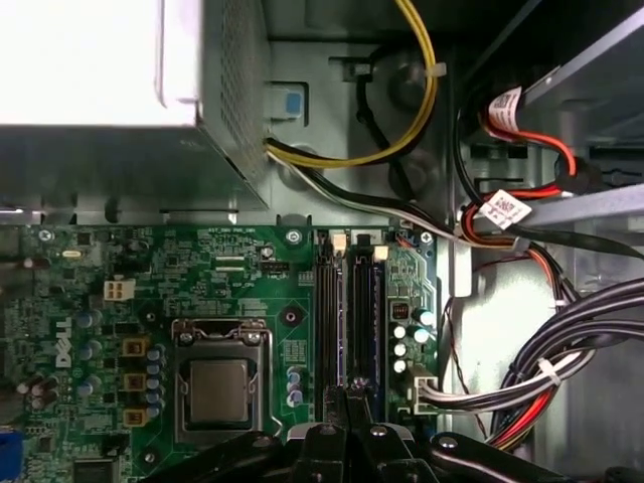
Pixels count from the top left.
Need the farther of pixel 626,324 and the processor socket from the camera. Answer: The processor socket sits farther back.
When you look at this picture and think about how far things are from the camera, which would you say is nearer, pixel 106,318 or pixel 170,170? Answer: The closer one is pixel 170,170.
What's the distance to pixel 343,39 from the camera position? Answer: That's 0.230 m.
From the viewpoint of this shot, is the green circuit board at 121,301 under 0.4 m away? Answer: yes
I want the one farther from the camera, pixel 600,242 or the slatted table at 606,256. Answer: I'd need a view that shows the slatted table, and this one doesn't.
